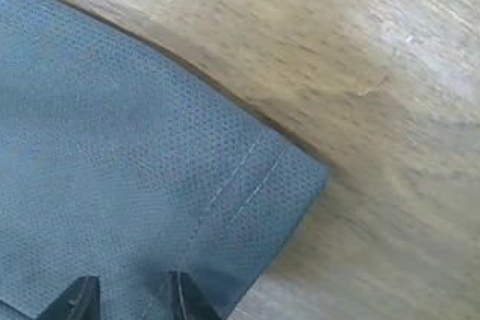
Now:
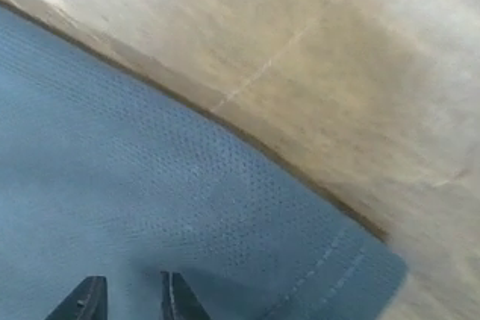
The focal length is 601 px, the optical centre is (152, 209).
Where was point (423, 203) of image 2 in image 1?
[349, 114]
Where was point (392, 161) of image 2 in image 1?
[316, 72]
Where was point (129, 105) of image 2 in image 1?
[56, 30]
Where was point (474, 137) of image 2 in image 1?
[393, 41]
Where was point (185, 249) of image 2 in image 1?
[119, 175]
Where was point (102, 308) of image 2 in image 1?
on the gripper
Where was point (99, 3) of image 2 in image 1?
out of view
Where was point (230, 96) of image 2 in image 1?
[153, 15]
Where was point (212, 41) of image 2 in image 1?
out of view
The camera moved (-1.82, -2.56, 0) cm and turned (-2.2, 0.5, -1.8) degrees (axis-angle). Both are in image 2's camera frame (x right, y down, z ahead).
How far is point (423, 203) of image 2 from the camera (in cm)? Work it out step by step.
In image 1: (349, 114)
Lens distortion: small
Without the rotation = (349, 114) rotated by (2.2, -0.5, 1.8) degrees = (348, 97)
Shift in y = 97 - 203 = -106 px
Pixels from centre = 97 - 209 = -112 px
Depth = (focal length · move down - pixels from centre · move ahead) / shift = (601 · (-2.56) - (-112) · 0) / (-106) = (-1538.56 - 0) / (-106) = -1538.56 / (-106) = 14.5 cm
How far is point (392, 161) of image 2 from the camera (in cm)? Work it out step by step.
In image 1: (316, 72)
Lens distortion: small
Without the rotation = (316, 72) rotated by (2.2, -0.5, 1.8) degrees = (317, 53)
Shift in y = 53 - 161 = -108 px
Pixels from centre = 53 - 209 = -156 px
Depth = (focal length · move down - pixels from centre · move ahead) / shift = (601 · (-2.56) - (-156) · 0) / (-108) = (-1538.56 - 0) / (-108) = -1538.56 / (-108) = 14.2 cm
